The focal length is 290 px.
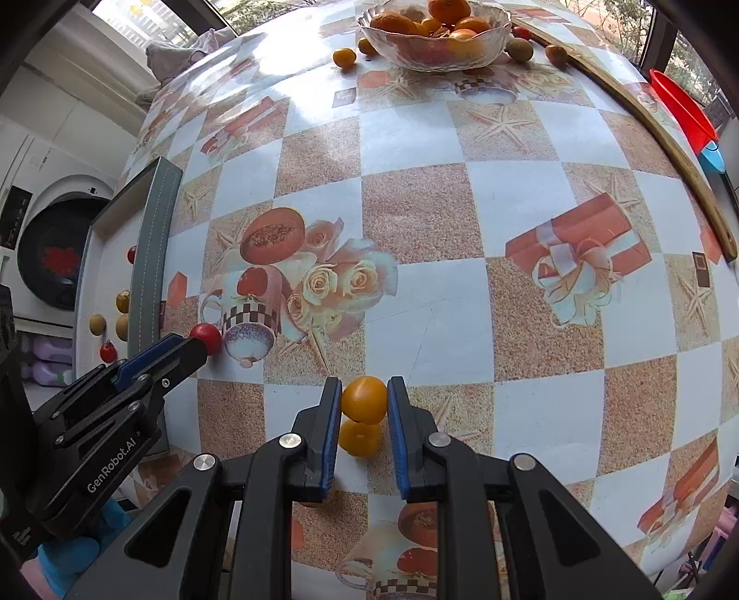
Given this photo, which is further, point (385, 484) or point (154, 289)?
point (154, 289)

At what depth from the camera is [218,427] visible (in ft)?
0.56

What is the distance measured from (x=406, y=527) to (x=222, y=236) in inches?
9.19

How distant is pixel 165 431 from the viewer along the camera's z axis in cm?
18.8

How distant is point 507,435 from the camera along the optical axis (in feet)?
0.39

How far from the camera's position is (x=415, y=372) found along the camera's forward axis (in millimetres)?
139

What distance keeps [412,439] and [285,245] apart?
14.2cm

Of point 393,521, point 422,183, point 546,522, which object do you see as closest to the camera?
point 546,522

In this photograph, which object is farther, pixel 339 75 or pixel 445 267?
pixel 339 75

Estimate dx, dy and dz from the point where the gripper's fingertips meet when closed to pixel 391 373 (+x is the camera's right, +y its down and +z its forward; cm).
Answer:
(1.4, -0.7, 1.3)

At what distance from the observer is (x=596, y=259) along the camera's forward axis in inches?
4.55

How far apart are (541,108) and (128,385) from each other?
0.33m

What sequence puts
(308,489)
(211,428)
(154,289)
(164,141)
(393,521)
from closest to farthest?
(308,489)
(393,521)
(211,428)
(154,289)
(164,141)

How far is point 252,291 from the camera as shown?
17.6cm

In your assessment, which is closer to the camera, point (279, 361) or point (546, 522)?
point (546, 522)

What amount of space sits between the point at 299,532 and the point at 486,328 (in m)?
0.17

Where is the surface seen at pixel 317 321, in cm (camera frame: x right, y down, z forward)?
(-2.5, 0.3, 15.9)

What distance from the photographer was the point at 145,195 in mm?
248

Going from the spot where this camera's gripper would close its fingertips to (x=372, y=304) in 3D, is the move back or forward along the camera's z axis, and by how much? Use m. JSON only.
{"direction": "forward", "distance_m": 0.022}

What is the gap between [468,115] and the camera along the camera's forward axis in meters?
0.15

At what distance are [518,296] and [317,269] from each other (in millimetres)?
113

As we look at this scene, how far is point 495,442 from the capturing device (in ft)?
0.40

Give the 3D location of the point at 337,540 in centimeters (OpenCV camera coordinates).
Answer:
(-1.5, 13.6, 13.2)

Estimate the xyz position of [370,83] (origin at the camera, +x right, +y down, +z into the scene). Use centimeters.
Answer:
(0.6, -19.5, 17.9)

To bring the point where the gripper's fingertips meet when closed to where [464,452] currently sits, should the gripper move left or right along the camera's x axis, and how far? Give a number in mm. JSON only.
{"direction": "right", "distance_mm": 27}

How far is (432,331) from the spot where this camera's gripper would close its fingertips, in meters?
0.04

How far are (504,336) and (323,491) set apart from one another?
110mm
